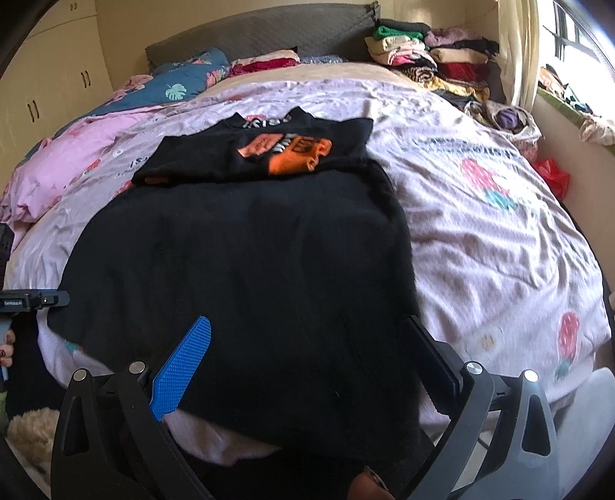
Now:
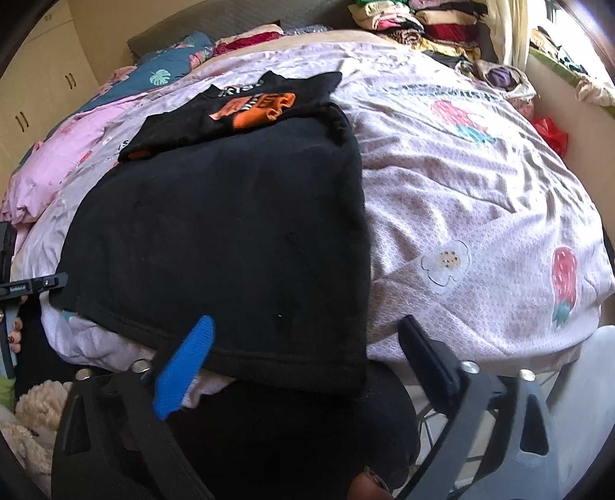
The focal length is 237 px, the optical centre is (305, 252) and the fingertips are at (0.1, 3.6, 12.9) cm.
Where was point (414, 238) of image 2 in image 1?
[456, 318]
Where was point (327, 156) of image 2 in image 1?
[378, 228]
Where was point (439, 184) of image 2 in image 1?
[475, 261]
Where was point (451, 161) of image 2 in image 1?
[485, 236]
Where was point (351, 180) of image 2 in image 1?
[404, 259]
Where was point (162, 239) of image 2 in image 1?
[192, 295]
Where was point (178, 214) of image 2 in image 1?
[210, 269]
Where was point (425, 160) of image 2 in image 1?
[464, 237]
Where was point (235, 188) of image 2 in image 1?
[279, 251]
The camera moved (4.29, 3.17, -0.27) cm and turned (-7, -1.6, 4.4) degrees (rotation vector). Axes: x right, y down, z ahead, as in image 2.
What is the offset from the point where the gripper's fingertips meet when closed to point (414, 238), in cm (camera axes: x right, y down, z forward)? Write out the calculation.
In image 1: (456, 318)
Lens distortion: too large to triangulate
Depth ≈ 14.3 cm
Right of the camera ≈ 7.1 cm
Down from the camera ≈ -0.9 cm
Offset = (right, down, depth) - fingertips = (7.1, -0.9, 14.3) - (0.1, 3.6, 12.9) = (7.0, -4.5, 1.4) cm
If I closed now, would that point be between the fingertips? no
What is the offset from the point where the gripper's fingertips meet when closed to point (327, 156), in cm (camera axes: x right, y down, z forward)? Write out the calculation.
In image 1: (378, 228)
Lens distortion: small
Corrected for the turn = (378, 228) rotated by (7, 1.6, -4.4) degrees = (384, 192)
Disparity in x = 384 - 327 = 57 px
Pixels from centre = 384 - 305 = 79 px
Depth = (focal length · move right - pixels from centre · move ahead) / disparity = (237 · 4.29 - 79 · (-0.27)) / 57 = (1016.73 - (-21.33)) / 57 = 1038.06 / 57 = 18.2 cm
Right of the camera ≈ 1.8 cm
Down from the camera ≈ -7.8 cm
Offset = (right, down, depth) - fingertips = (1.8, -7.8, 18.2) - (0.1, 3.6, 12.9) = (1.7, -11.4, 5.3) cm
If I closed now, would that point be between the fingertips? no
